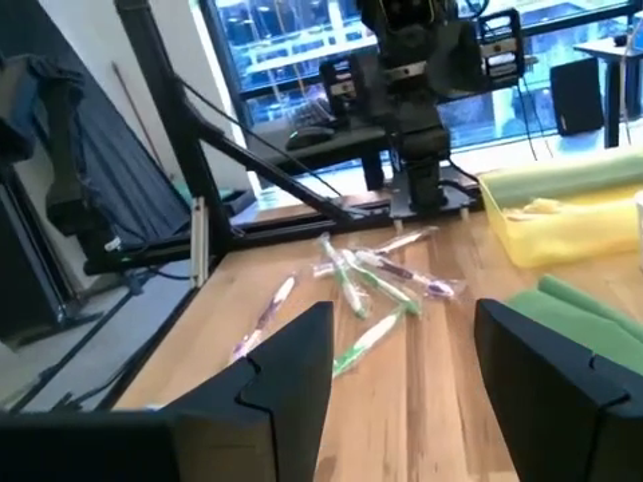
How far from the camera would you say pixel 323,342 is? ~0.087 meters
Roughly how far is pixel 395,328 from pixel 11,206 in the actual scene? ~2.518 meters
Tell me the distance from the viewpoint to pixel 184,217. ~3.519 meters
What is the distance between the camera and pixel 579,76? ~2.921 meters
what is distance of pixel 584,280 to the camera ~0.444 meters
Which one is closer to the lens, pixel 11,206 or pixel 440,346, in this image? Pixel 440,346
